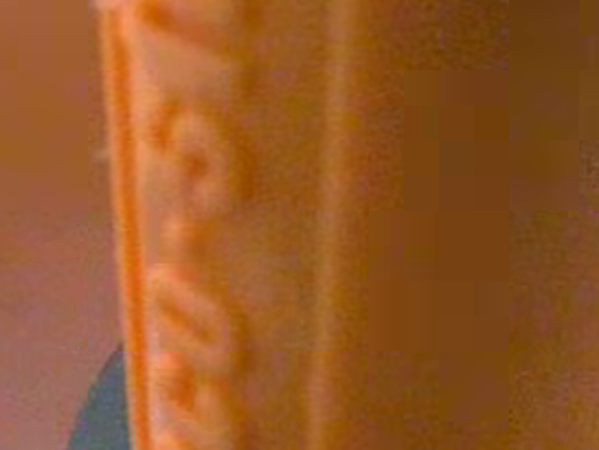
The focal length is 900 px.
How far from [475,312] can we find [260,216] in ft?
0.045

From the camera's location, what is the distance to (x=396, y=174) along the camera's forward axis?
5.0 cm

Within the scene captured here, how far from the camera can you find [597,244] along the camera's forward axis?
52 millimetres

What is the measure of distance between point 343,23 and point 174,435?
0.112 ft

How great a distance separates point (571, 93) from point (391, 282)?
0.015 meters

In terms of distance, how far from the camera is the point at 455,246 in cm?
5.1

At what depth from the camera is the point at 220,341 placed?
6.0cm

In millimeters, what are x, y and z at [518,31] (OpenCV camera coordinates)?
(11, -10, 46)

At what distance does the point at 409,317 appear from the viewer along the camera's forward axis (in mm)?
54

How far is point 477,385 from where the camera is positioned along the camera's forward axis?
0.055 m

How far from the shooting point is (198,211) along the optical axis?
0.057m

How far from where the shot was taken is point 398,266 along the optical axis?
53mm

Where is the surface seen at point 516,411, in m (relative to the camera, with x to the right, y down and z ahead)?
(0.013, 0.011, 0.056)

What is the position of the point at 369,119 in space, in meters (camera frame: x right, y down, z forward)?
(0.004, -0.006, 0.049)

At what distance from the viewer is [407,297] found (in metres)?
0.053
